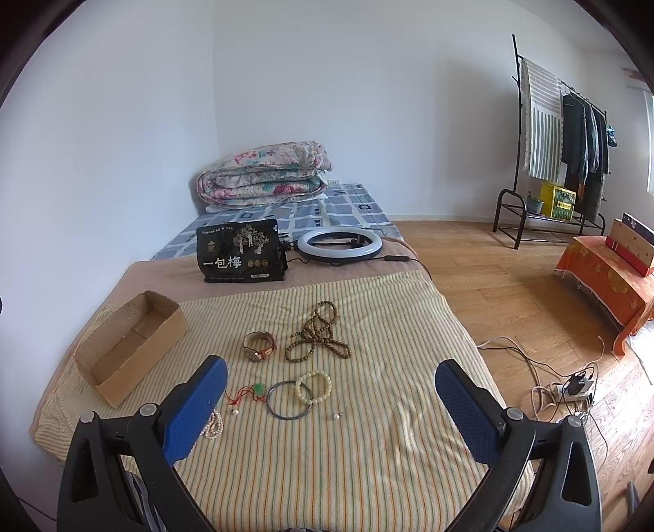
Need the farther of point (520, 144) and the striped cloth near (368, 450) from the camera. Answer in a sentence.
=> Comparing point (520, 144) with the striped cloth near (368, 450), the object at greater depth is point (520, 144).
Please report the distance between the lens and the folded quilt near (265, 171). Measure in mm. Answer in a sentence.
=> The folded quilt near (265, 171) sits 1217 millimetres from the camera.
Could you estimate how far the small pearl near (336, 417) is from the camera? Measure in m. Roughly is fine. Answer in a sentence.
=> Seen from the camera, the small pearl near (336, 417) lies at a depth of 0.31 metres.
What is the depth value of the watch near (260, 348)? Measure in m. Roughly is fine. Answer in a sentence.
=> The camera is separated from the watch near (260, 348) by 0.43 metres.
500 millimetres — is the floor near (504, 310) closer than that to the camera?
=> No
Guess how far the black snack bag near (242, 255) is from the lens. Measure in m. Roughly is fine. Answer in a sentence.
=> The z-distance from the camera to the black snack bag near (242, 255) is 0.61 metres.
